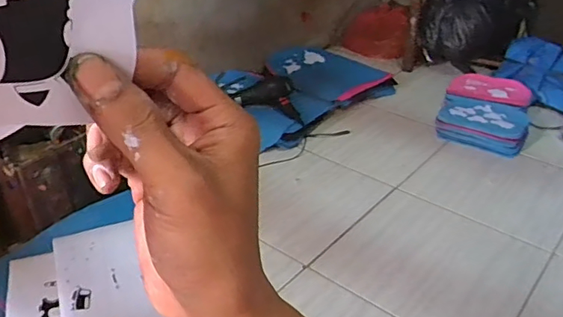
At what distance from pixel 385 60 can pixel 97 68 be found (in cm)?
201.2

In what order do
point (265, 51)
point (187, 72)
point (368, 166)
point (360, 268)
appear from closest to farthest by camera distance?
point (187, 72) < point (360, 268) < point (368, 166) < point (265, 51)

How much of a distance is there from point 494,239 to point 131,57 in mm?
1103

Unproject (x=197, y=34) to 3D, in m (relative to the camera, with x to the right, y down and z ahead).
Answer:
(-0.293, -0.432, 1.759)

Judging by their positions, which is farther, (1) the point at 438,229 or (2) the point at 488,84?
(2) the point at 488,84

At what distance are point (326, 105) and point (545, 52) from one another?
76.8 centimetres

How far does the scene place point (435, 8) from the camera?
2.00 meters

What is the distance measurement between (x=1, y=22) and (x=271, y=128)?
4.790ft

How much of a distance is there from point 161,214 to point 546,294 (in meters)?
1.09

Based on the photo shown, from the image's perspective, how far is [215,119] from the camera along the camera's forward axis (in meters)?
0.23

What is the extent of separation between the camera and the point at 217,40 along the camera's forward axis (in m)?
1.91

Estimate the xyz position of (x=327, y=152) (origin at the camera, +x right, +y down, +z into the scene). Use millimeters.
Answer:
(133, -16, 1474)

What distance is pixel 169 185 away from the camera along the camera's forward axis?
19.9cm

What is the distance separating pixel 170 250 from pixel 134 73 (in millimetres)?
77

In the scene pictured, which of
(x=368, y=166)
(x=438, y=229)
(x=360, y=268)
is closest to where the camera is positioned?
(x=360, y=268)

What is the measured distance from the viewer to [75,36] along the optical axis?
194 millimetres

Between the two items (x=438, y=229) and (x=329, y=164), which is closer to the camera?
(x=438, y=229)

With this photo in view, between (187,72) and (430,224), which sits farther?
(430,224)

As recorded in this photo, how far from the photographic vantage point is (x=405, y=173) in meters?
1.33

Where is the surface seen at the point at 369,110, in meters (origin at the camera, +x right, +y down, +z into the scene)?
(0.308, -0.168, 1.768)

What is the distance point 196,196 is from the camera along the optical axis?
0.20 meters

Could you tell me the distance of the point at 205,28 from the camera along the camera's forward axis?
180.7cm

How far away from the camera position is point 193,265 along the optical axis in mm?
207
